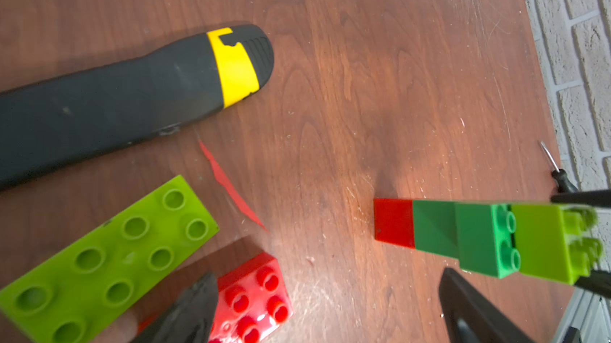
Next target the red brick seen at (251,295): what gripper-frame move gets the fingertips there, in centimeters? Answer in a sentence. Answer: 4.0 cm left, 3.4 cm down and 1.4 cm forward to get there.
